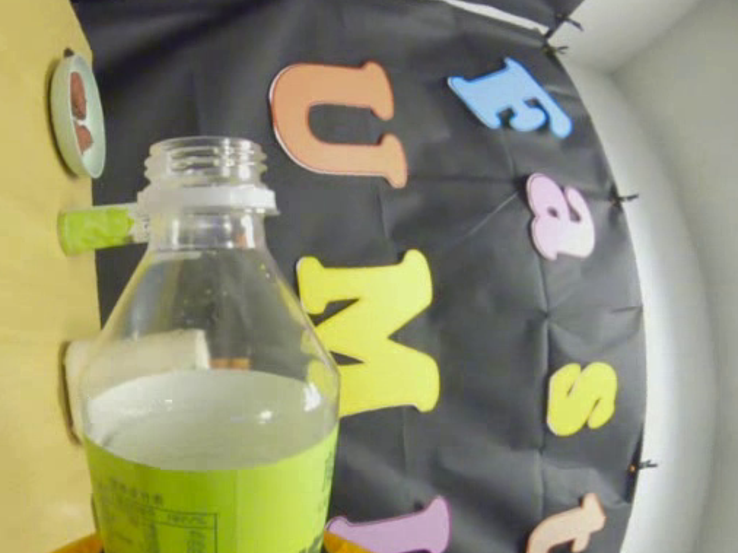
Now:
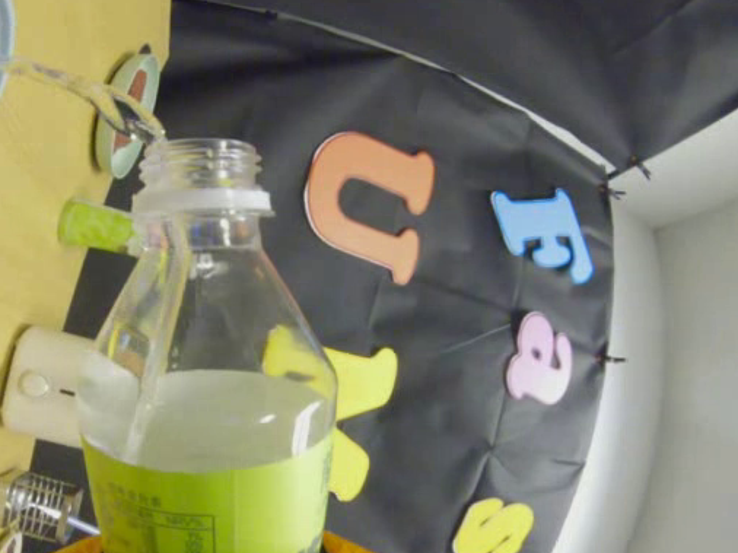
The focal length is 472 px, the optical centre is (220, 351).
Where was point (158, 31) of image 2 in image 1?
[72, 32]
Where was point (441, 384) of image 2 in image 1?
[475, 267]
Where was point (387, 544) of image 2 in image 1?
[483, 442]
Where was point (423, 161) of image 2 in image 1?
[372, 70]
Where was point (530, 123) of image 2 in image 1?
[451, 8]
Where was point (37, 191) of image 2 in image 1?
[24, 211]
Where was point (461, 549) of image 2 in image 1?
[557, 425]
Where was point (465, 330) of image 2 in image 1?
[478, 210]
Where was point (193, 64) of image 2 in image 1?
[123, 49]
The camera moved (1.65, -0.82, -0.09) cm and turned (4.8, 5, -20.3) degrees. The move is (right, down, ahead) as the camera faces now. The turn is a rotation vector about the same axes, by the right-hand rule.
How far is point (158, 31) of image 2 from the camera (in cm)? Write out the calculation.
Match in image 1: (72, 32)
Lens distortion: too large to triangulate
Depth: about 63.7 cm
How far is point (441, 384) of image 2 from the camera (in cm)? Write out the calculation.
Match in image 1: (475, 267)
Lens distortion: too large to triangulate
Depth: about 91.6 cm
